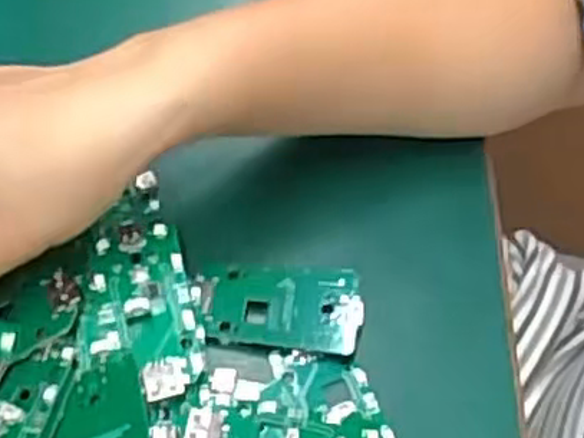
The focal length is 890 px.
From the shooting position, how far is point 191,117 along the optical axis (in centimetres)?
28.4

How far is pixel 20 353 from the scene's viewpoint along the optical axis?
307 mm

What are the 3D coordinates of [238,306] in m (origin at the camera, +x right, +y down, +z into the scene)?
(-0.020, 0.031, 0.326)

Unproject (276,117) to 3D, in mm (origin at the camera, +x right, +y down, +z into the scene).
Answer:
(-6, -37, 316)

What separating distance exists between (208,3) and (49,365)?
0.801 ft

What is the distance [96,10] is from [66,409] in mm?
243

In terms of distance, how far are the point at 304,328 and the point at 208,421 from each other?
0.048 metres

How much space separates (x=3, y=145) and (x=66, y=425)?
94 mm

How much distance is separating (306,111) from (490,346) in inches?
4.43

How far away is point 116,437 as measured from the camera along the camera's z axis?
0.946 ft

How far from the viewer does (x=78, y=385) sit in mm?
300

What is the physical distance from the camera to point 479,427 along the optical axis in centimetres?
33.2

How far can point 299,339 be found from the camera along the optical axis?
12.50 inches

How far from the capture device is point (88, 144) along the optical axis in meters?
0.274

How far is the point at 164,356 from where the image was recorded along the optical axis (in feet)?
1.002

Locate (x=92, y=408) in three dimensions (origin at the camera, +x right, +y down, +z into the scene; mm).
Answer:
(-66, 61, 295)

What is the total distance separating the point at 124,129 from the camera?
276 mm

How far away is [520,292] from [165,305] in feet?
0.725
